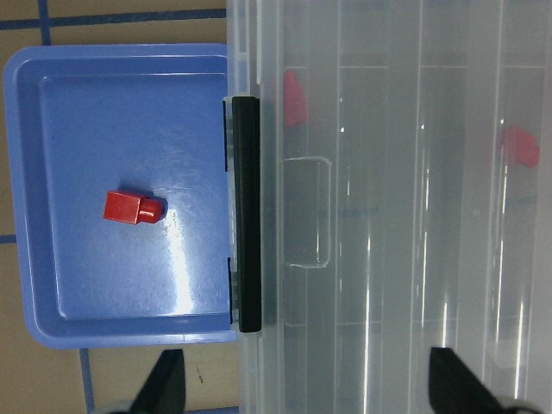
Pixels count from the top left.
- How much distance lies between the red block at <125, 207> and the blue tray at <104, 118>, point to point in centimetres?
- Close to 10.7 cm.
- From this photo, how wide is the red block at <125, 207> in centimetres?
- That'd be about 3.3 cm.
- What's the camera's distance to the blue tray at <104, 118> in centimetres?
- Roughly 45.4 cm from the viewpoint.
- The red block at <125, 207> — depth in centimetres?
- Somewhere near 43.5 cm.
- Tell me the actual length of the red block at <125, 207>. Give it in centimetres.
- Approximately 6.0 cm.
